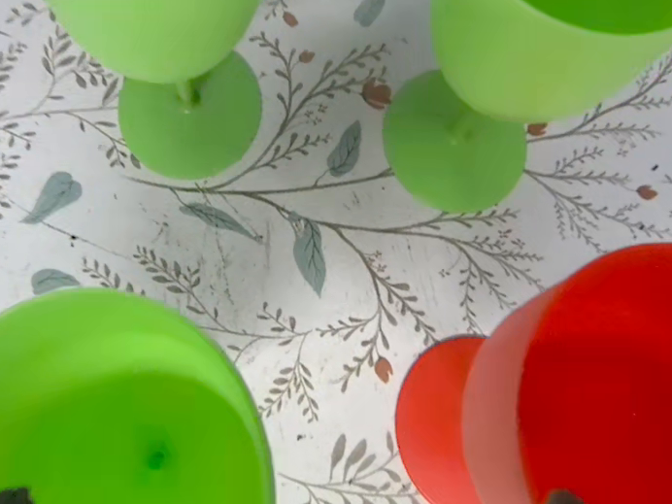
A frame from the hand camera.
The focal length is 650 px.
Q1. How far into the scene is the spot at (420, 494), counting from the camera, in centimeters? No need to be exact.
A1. 31

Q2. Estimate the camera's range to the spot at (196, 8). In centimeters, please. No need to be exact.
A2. 18

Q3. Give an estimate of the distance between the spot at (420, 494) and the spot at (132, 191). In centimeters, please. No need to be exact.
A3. 19

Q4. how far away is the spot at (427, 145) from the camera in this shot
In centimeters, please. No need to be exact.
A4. 34

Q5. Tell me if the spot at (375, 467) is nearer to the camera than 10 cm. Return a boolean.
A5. false

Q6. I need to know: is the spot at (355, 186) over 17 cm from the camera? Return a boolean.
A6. true

